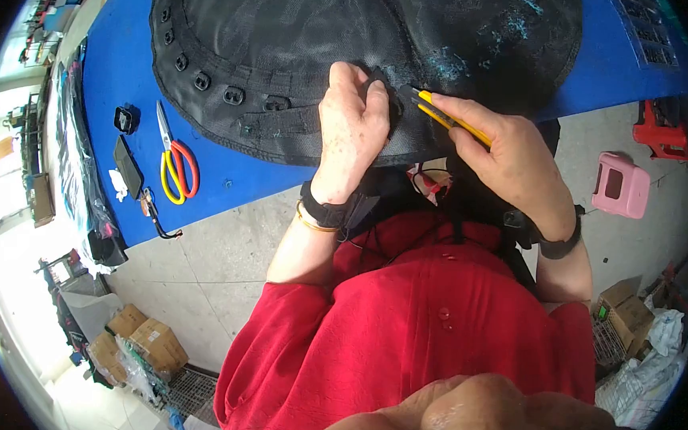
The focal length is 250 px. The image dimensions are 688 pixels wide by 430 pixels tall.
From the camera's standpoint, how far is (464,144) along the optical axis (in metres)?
0.22

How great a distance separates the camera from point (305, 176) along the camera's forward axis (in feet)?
1.10

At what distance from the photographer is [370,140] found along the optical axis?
23.2 cm

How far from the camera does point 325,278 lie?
335 millimetres

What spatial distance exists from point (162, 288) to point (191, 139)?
7.081 ft

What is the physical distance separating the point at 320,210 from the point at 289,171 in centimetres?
9.5

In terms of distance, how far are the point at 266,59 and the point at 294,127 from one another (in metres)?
0.12

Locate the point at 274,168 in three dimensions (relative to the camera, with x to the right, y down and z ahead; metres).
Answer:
(-0.101, -0.066, 0.340)

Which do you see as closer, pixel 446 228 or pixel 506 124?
pixel 506 124

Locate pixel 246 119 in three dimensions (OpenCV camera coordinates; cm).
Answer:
(-14.3, -13.8, 31.8)

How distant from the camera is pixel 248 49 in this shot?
28.5 cm

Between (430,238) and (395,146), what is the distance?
162 mm

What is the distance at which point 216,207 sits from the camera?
0.39 meters

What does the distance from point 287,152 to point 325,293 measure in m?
0.20

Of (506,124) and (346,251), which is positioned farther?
(346,251)

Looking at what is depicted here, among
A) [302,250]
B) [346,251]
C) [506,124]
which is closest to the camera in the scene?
[506,124]

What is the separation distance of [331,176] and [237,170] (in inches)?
7.18

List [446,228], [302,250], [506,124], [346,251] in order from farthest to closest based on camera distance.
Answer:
[346,251]
[446,228]
[302,250]
[506,124]

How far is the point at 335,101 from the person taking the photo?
8.84 inches

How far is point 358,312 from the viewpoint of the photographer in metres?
0.21

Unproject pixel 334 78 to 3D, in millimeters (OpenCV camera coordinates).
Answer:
(-10, -143, 229)

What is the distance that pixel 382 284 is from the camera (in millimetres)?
220
